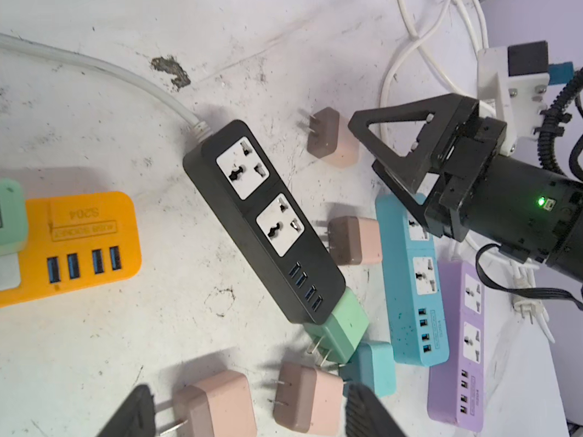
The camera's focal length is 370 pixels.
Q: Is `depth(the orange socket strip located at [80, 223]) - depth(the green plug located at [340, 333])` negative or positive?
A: Negative
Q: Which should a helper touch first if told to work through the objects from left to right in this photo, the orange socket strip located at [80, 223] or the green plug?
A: The orange socket strip
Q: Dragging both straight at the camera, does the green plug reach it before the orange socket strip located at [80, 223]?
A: No
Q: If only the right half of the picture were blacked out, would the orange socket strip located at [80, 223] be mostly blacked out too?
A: No
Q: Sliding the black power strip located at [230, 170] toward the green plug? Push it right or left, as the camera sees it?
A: Right
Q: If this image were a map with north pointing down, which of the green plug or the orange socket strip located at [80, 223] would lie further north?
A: The green plug
